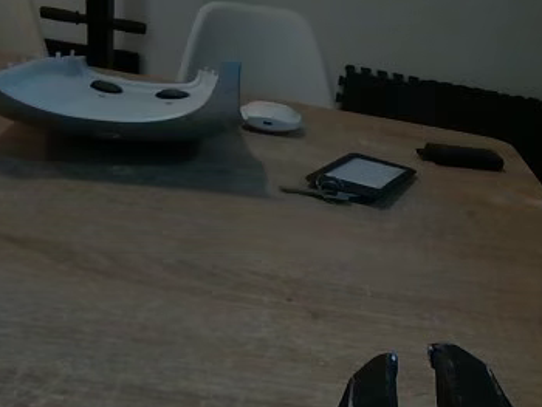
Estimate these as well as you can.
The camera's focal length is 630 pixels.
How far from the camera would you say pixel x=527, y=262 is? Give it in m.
Its depth is about 0.431 m.

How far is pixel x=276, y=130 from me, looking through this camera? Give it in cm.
It's 64.0 cm away.

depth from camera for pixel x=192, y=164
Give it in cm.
52.3 cm.

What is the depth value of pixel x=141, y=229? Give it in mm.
406 mm or so.

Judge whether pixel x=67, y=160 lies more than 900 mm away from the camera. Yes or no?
no

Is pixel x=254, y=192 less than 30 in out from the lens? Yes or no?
yes

